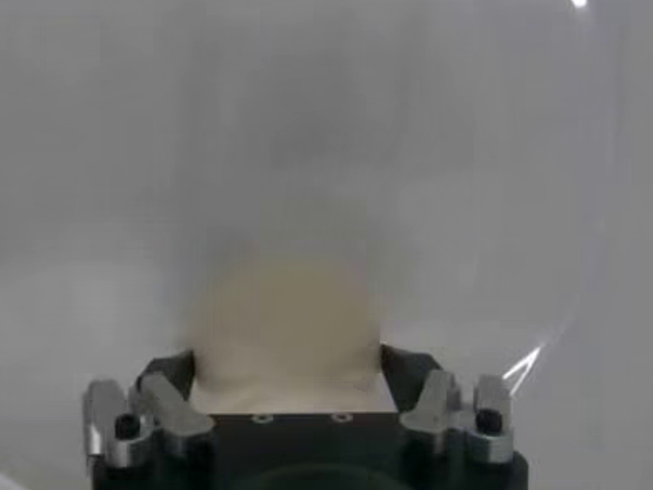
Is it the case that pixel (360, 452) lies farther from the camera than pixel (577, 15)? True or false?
False
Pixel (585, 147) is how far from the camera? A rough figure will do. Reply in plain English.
It's 26cm away.
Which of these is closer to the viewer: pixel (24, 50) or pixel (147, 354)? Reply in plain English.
Pixel (24, 50).
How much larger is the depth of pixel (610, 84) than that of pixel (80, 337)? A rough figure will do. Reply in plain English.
Just about 7cm.
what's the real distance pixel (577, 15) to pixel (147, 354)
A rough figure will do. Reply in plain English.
Close to 23cm.
